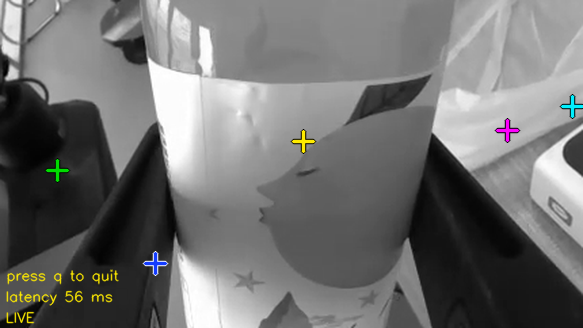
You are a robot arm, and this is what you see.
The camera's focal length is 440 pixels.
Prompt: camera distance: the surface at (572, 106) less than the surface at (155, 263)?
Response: No

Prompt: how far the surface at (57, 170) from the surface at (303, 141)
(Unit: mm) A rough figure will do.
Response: 478 mm or so.

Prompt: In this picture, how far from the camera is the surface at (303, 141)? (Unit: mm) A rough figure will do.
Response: Maybe 76 mm.

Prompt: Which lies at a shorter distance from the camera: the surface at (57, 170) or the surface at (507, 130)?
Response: The surface at (507, 130) is closer.

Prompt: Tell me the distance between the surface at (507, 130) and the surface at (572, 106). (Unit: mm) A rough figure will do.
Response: roughly 43 mm

